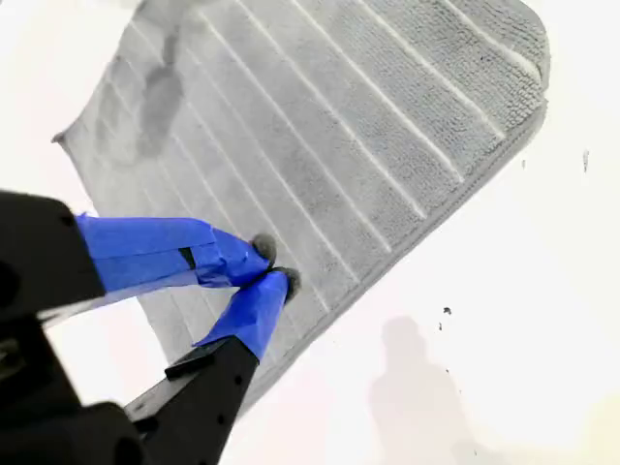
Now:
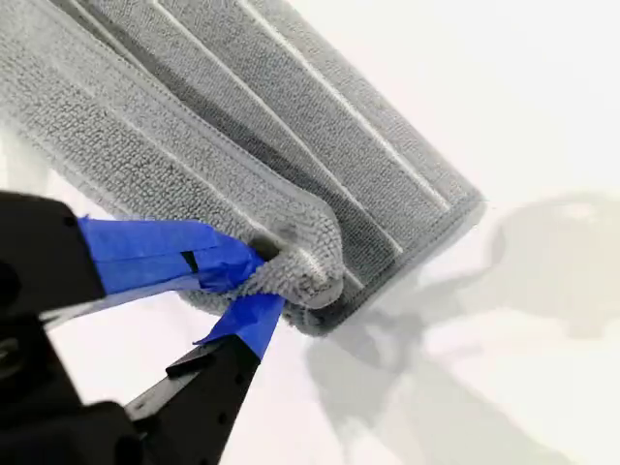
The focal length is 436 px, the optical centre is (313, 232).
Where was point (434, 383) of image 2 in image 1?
out of view
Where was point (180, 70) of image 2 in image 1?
hidden
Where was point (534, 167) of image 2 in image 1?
[383, 345]
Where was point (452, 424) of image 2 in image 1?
out of view
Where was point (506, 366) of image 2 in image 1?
out of view
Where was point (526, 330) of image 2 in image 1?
out of view
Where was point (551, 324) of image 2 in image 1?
out of view
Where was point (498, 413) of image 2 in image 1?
out of view
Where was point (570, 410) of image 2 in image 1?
out of view
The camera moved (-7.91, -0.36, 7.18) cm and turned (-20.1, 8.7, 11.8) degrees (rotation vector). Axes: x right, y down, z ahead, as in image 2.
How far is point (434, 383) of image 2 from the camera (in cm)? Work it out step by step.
Match in image 1: out of view, so can't triangulate
Depth ≈ 20.1 cm
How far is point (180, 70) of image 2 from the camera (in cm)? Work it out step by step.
Match in image 1: hidden, so can't triangulate
Depth ≈ 17.2 cm
